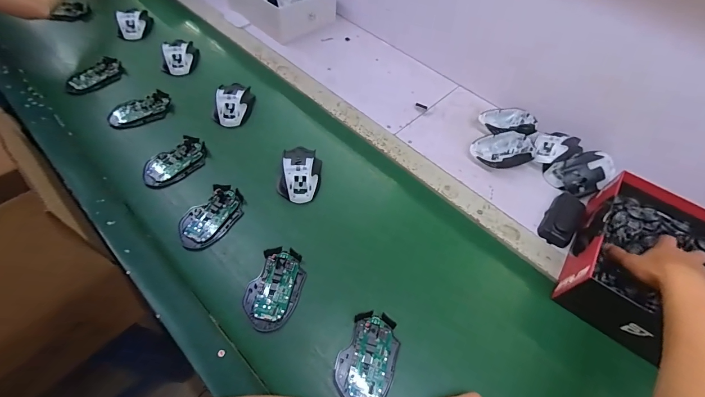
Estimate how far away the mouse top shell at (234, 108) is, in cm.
66.8
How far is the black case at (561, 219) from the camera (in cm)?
57.6
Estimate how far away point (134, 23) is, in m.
0.799
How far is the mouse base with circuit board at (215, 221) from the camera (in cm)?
52.5
